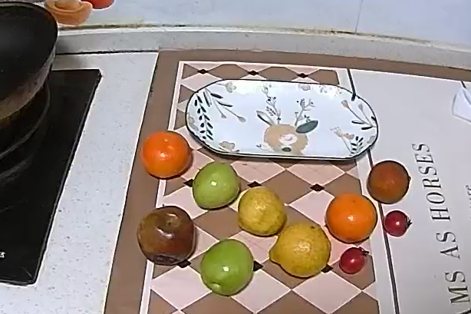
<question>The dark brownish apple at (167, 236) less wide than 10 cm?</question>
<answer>yes</answer>
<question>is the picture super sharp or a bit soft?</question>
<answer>a bit soft and grainy</answer>
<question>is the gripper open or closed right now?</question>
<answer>can't tell, the gripper isn't visible in this photo.</answer>
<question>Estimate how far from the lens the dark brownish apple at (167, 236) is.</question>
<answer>about 52 cm</answer>
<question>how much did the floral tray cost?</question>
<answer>can't tell from the photo</answer>
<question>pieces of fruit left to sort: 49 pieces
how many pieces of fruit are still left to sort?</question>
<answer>there are 49 pieces left to sort.</answer>
